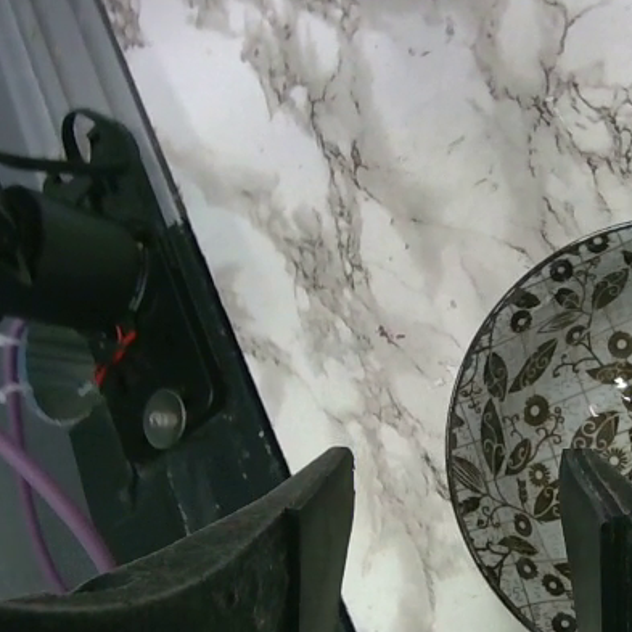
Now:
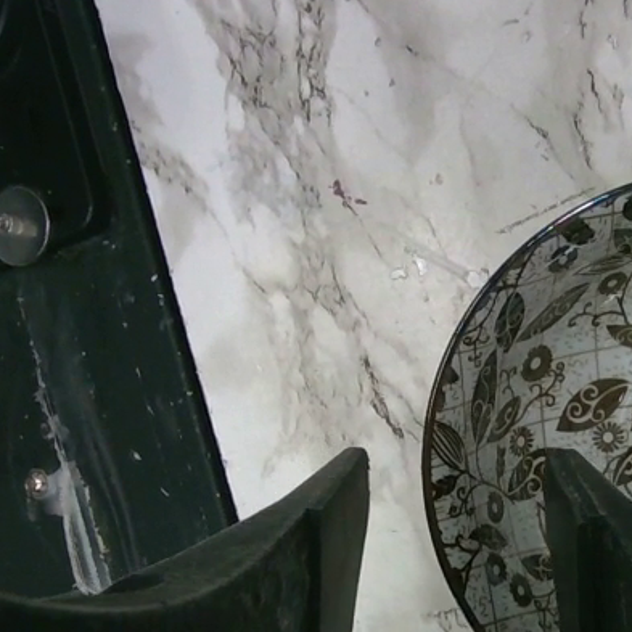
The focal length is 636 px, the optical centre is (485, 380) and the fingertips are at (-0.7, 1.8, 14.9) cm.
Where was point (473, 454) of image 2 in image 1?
[492, 482]
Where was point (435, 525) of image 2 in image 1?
[467, 534]
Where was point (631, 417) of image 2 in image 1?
[629, 440]
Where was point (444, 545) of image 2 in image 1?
[477, 549]
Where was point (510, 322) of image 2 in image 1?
[496, 376]
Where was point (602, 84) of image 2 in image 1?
[555, 204]
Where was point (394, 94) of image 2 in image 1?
[410, 253]
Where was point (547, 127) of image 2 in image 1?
[523, 245]
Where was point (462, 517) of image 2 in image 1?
[489, 528]
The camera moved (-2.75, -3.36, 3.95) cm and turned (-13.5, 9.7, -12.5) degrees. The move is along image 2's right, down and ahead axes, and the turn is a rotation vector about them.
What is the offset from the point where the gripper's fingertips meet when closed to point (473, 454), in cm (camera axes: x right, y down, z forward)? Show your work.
Same point in image 1: (492, 482)
Lens distortion: small
With the camera's turn undone = (492, 482) rotated by (13.5, -9.7, 12.5) degrees = (378, 320)
Disparity in y = 320 − 454 = -134 px
Pixels from centre = 320 − 380 = -60 px
Depth = (focal length × move down − pixels from centre × move ahead) / disparity = (636 × (-3.36) − (-60) × 3.95) / (-134) = (-2136.96 − (-237)) / (-134) = -1899.96 / (-134) = 14.2 cm
Right of the camera = (x − centre x) × depth / focal length = (473 − 485) × 14.2 / 636 = -0.3 cm
Down from the camera = (y − centre y) × depth / focal length = (454 − 380) × 14.2 / 636 = 1.7 cm
Offset = (right, down, depth) − fingertips = (-0.3, 1.7, 14.2) − (-0.7, 1.8, 14.9) = (0.4, -0.1, -0.7) cm
Between the fingers? yes
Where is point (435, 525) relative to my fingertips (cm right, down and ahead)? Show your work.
Same point in image 1: (467, 534)
Lens distortion: small
With the camera's turn undone = (467, 534) rotated by (13.5, -9.7, 12.5) degrees = (343, 365)
Disparity in y = 365 − 525 = -160 px
Pixels from centre = 365 − 380 = -15 px
Depth = (focal length × move down − pixels from centre × move ahead) / disparity = (636 × (-3.36) − (-15) × 3.95) / (-160) = (-2136.96 − (-59.25)) / (-160) = -2077.71 / (-160) = 13.0 cm
Right of the camera = (x − centre x) × depth / focal length = (435 − 485) × 13.0 / 636 = -1.0 cm
Down from the camera = (y − centre y) × depth / focal length = (525 − 380) × 13.0 / 636 = 3.0 cm
Offset = (right, down, depth) − fingertips = (-1.0, 3.0, 13.0) − (-0.7, 1.8, 14.9) = (-0.3, 1.2, -1.9) cm
Between the fingers? yes
